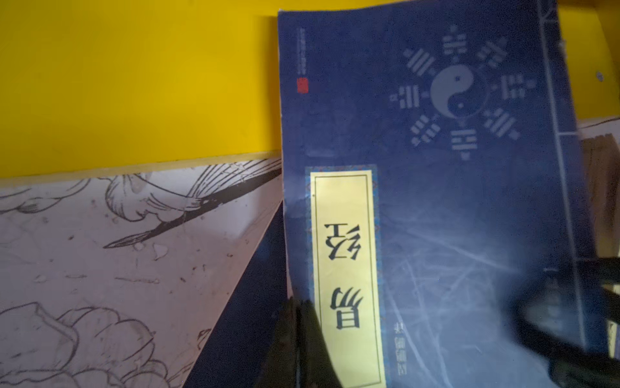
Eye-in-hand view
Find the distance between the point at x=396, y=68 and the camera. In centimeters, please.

10.5 centimeters

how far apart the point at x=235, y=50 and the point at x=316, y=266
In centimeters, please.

11.3 centimeters

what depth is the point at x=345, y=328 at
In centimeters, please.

9.5 centimeters

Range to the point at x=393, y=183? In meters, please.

0.101 meters

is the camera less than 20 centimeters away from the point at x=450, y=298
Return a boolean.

true

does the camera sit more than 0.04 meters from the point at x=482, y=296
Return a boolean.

true

